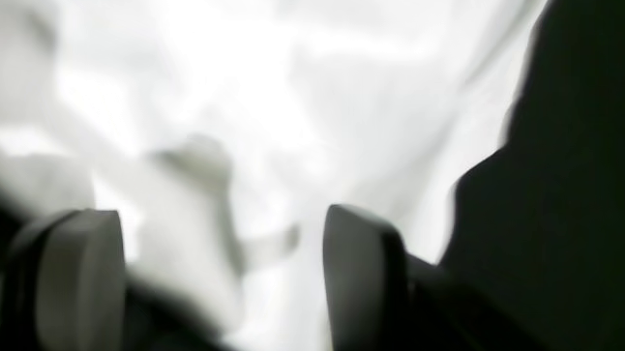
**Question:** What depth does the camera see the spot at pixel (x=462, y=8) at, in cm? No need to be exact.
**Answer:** 27 cm

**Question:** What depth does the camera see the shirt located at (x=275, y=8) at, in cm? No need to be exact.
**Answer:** 20 cm

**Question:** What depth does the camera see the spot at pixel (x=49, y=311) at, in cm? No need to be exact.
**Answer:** 7 cm

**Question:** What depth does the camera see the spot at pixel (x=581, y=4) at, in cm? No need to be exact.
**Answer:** 36 cm

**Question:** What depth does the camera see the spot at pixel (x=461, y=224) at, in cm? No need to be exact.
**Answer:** 31 cm

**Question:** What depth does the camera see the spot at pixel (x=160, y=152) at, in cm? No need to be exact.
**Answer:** 17 cm

